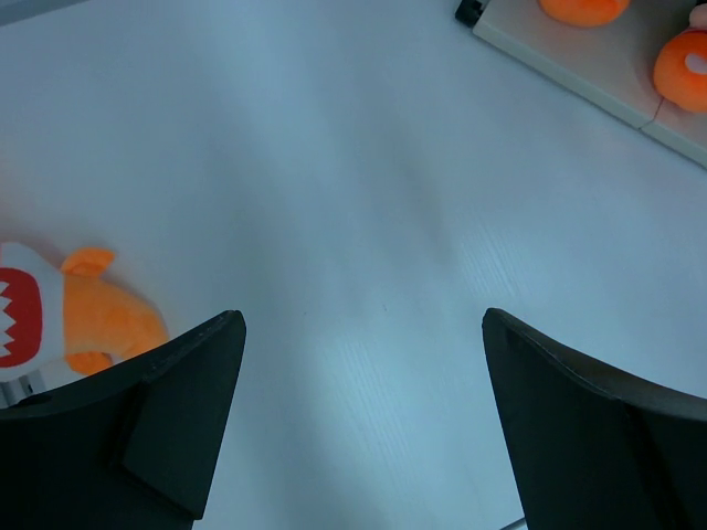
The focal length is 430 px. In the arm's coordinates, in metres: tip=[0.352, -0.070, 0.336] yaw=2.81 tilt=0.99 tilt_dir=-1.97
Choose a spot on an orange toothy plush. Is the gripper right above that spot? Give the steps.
Orange toothy plush: at (64, 314)
Where the gripper would land: (337, 317)
Gap right in the picture ≈ -0.240 m
Gap up in the picture ≈ 0.003 m
Picture right, in the arm's axes = (cos(yaw), sin(yaw)) = (cos(2.81), sin(2.81)) = (-0.946, 0.326)
Picture up, in the arm's axes = (-sin(yaw), cos(yaw)) = (-0.326, -0.946)
Move = gap right · picture right + gap up · picture up = -0.240 · (-0.946, 0.326) + 0.003 · (-0.326, -0.946) = (0.226, -0.081) m
Goal = tip + move = (0.352, -0.070) + (0.226, -0.081) = (0.578, -0.151) m
Distance to move = √(0.226² + (-0.081)²) = 0.240 m
Lined up (within 0.02 m)? 0.240 ≥ 0.02, so no
